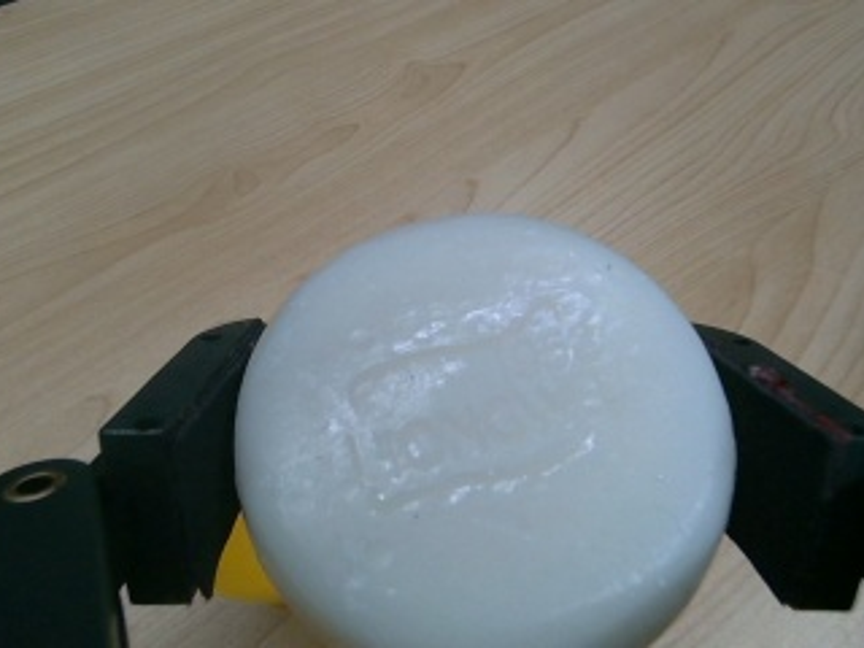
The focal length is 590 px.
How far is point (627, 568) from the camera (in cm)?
6.1
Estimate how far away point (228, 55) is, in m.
0.290
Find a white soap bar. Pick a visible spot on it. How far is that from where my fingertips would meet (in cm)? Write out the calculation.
Where the fingertips would meet: pixel (461, 358), depth ≈ 11.2 cm
White soap bar: pixel (484, 438), depth ≈ 6.7 cm
Forward = object depth − fingertip depth = 6.7 − 11.2 = -4.5 cm
Right of the fingertips ≈ -0.2 cm
Down from the fingertips ≈ 0.7 cm
Distance = √(forward² + right² + down²) = √((-4.5)² + (-0.2)² + 0.7²) = 4.6 cm
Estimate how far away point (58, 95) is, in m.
0.273
